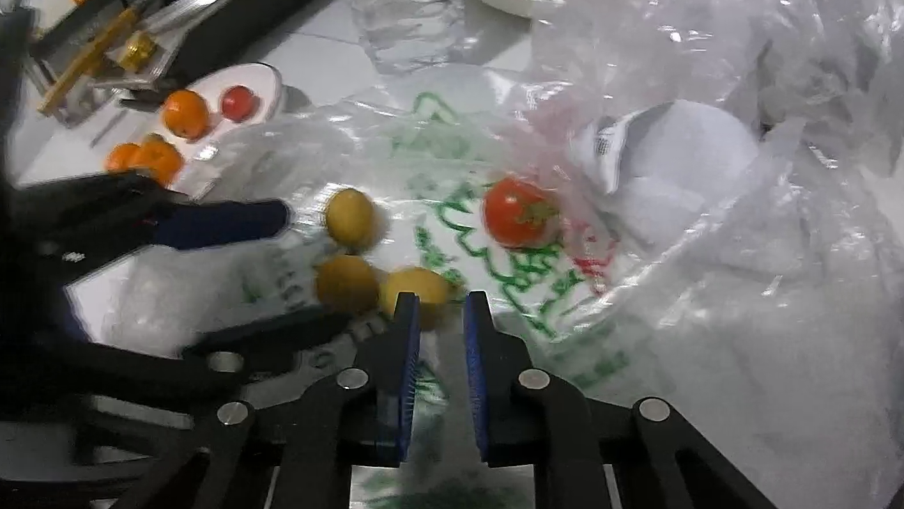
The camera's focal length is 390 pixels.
Suppose the orange at (184, 111) gets towed away from the red tomato at (517, 212). Which side of the orange at (184, 111) is at the back, left or right?
Answer: Right.
Want the orange at (184, 111) farther from the image centre? Push it from which side, left or right?
Answer: Right.
In 'the orange at (184, 111) is ___ the camera than the red tomato at (517, 212)', which phrase, closer to or farther from, would make the sentence right?
Answer: Farther from.
